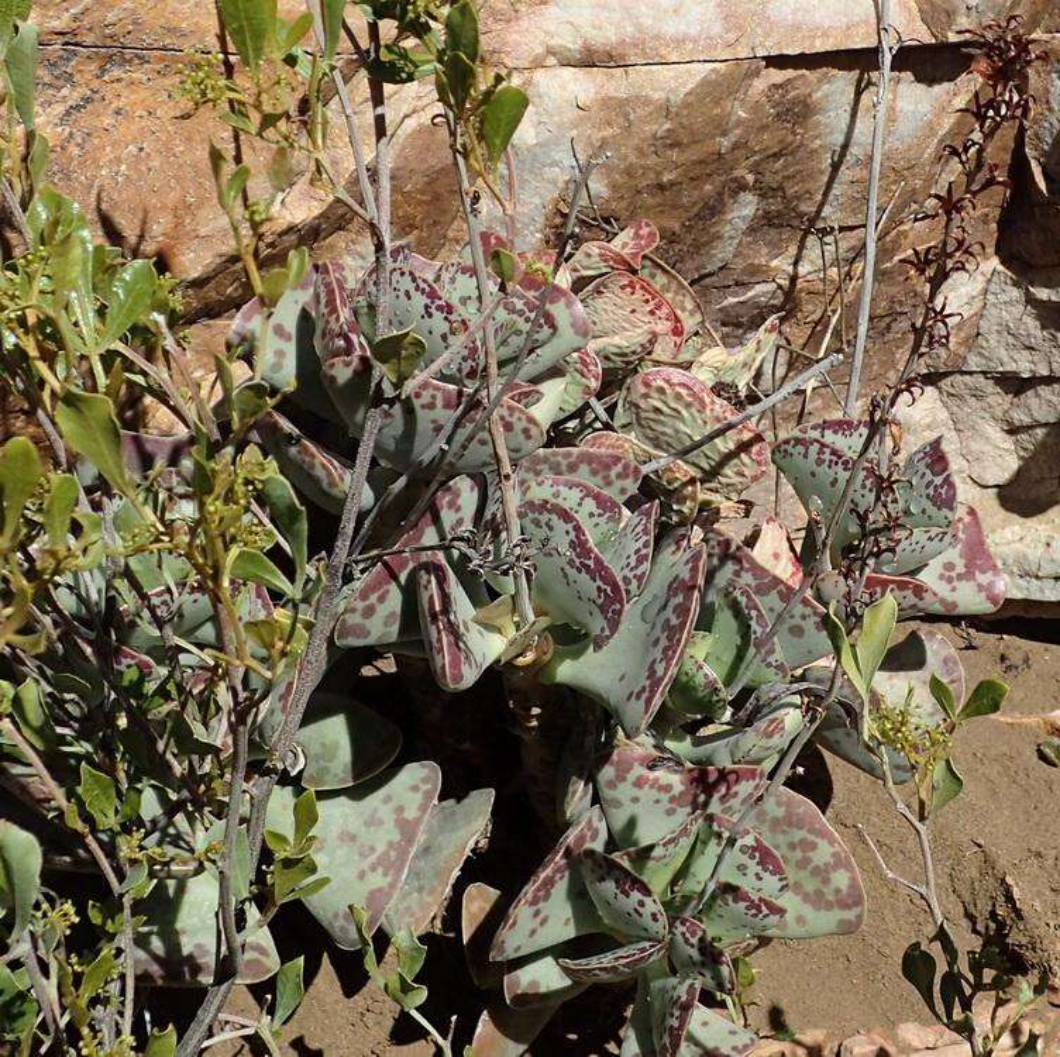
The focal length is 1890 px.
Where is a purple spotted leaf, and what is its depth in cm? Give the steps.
Position in the image: (432, 422)
Opposite edges: (333, 399), (539, 447)
Span in the image = sqrt((539 - 333)^2 + (447 - 399)^2) = 212 px
Real span: about 9.6 cm
Distance = focal length * real span / span in the image = 1890 * 9.6 / 212 = 85.6 cm
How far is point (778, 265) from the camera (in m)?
1.160
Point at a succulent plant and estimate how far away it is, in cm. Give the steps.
Position in the image: (914, 512)
Opposite edges: (795, 433), (995, 608)
Span in the image = sqrt((995 - 795)^2 + (608 - 433)^2) = 266 px
Real span: about 13.4 cm
Distance = focal length * real span / span in the image = 1890 * 13.4 / 266 = 95.2 cm
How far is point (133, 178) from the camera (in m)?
0.944
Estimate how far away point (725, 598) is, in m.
0.900
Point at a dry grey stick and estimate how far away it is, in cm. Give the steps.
Position in the image: (746, 413)
Opposite edges: (646, 474), (842, 355)
Span in the image = sqrt((842 - 646)^2 + (474 - 355)^2) = 229 px
Real span: about 10.8 cm
Distance = focal length * real span / span in the image = 1890 * 10.8 / 229 = 89.1 cm
